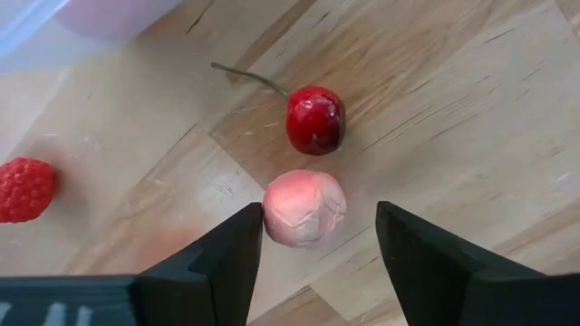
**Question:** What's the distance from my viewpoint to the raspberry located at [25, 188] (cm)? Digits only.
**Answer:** 11.7

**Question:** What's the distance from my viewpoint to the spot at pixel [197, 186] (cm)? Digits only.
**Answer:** 12.7

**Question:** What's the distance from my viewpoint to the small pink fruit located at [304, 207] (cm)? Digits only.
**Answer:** 9.0

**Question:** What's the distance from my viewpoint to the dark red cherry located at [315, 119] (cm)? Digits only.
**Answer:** 9.4

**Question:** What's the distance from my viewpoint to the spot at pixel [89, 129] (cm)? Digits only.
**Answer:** 12.2

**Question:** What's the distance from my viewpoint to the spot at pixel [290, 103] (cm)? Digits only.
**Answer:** 9.7

